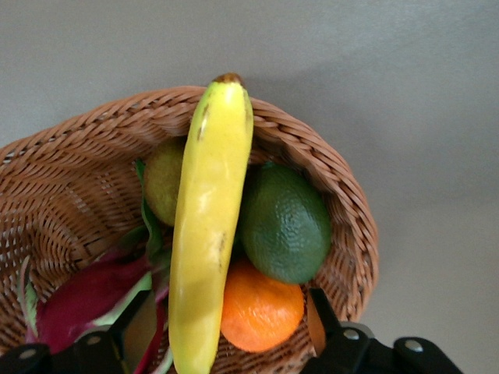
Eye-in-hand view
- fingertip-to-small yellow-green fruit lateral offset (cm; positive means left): +5.0
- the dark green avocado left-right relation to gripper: right
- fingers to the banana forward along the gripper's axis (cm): 1.8
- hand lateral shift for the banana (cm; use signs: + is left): +1.5
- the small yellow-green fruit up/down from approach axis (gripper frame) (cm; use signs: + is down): -6.0
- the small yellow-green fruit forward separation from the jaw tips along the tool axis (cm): 5.1
